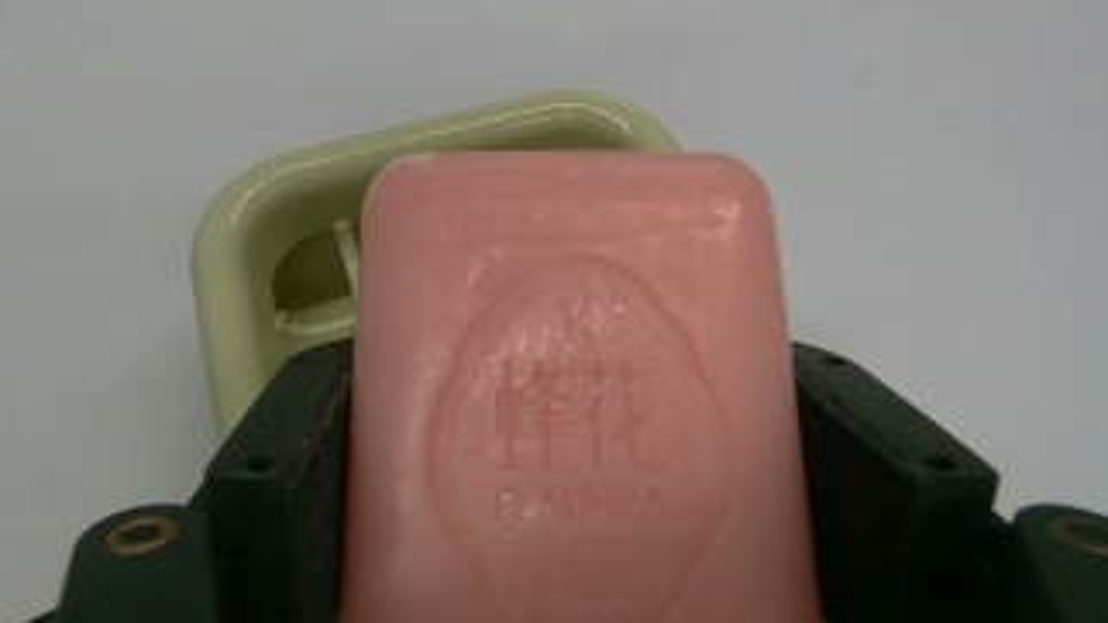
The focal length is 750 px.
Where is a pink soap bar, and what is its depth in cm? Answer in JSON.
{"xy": [579, 617], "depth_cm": 7.3}
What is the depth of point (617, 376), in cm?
8.0
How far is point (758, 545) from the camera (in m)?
0.08
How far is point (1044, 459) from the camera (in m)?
0.14
